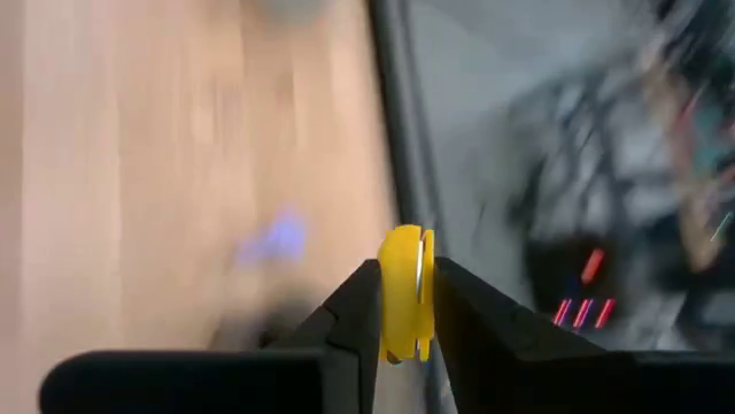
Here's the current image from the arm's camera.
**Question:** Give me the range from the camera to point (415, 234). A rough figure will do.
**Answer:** 11 cm

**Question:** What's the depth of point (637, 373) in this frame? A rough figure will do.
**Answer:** 3 cm

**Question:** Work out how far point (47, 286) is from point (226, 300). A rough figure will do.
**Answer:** 10 cm

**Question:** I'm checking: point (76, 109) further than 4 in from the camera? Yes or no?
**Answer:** Yes

